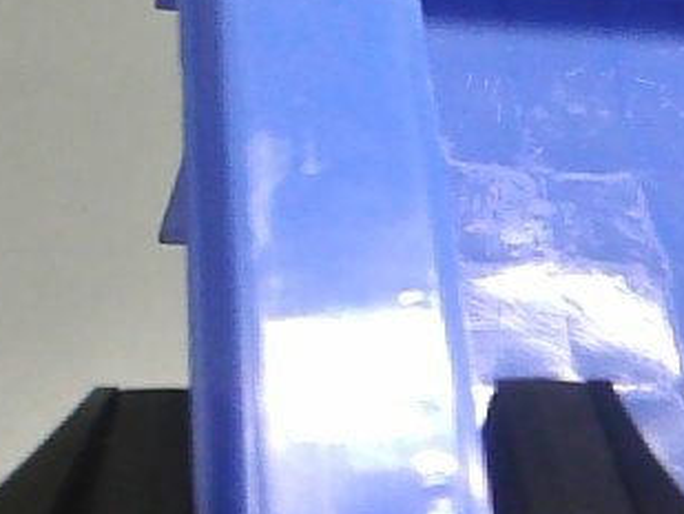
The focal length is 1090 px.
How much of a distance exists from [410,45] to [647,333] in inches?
8.66

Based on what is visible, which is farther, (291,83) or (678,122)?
(678,122)

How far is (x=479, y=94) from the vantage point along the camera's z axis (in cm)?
31.0

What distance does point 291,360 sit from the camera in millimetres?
82

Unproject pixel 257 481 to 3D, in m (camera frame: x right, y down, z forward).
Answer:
(-0.006, 0.015, 0.078)

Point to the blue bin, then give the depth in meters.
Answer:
[324,317], 0.084 meters

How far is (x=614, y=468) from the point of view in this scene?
0.090 m

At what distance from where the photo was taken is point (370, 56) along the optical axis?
0.092m

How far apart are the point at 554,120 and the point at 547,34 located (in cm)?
2.7

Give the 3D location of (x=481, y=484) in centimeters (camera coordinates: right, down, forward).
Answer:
(1.0, 1.6, 8.2)

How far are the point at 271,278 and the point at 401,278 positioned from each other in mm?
10

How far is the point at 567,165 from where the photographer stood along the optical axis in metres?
0.307

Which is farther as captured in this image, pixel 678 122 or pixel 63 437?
pixel 678 122

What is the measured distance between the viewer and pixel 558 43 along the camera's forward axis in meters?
0.316

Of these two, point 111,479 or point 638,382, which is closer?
point 111,479

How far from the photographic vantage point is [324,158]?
0.088 m

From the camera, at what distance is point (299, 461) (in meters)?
0.079
